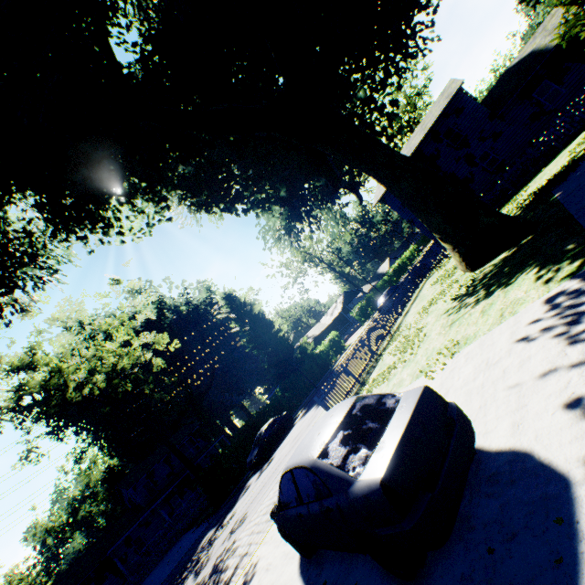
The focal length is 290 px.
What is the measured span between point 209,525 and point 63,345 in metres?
18.2

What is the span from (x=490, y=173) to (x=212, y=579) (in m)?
30.4

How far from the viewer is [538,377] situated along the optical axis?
4125 mm

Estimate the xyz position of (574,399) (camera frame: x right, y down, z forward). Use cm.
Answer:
(323, 123, 335)

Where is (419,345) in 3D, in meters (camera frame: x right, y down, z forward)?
(4.50, 1.87, 10.40)

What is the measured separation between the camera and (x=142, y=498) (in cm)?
3553

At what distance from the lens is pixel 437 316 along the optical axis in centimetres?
1152

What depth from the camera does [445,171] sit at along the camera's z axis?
25547 mm

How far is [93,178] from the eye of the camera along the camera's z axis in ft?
43.6

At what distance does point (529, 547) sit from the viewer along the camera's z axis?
2574 millimetres

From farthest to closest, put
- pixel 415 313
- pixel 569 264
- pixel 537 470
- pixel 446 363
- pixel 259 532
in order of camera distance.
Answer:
pixel 415 313
pixel 259 532
pixel 446 363
pixel 569 264
pixel 537 470

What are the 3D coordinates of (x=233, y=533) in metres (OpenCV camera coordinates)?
(-2.45, 10.03, 12.18)

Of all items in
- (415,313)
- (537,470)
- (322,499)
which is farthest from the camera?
(415,313)

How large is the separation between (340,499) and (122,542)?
141 ft

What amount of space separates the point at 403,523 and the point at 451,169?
2871cm

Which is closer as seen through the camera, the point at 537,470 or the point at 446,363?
the point at 537,470

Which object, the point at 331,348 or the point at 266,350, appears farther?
the point at 266,350

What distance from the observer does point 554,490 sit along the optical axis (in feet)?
9.10

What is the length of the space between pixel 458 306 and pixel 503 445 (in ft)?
23.9

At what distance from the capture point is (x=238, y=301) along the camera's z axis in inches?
1650

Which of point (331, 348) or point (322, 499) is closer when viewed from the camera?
point (322, 499)

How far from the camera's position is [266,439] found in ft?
71.3

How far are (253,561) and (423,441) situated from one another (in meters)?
7.53
